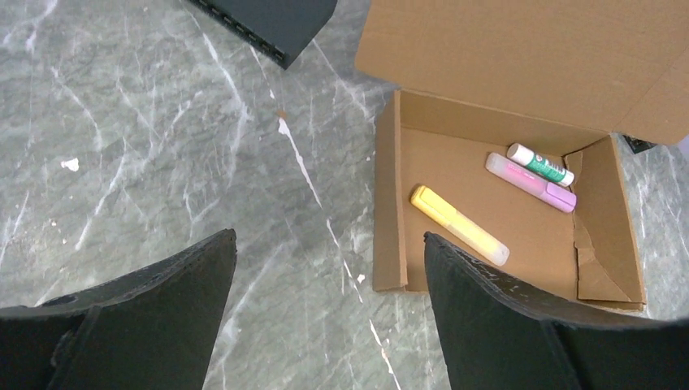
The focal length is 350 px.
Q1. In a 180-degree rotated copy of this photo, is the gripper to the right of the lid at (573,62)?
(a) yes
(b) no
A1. (a) yes

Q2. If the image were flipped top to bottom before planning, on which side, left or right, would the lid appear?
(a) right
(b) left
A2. (a) right

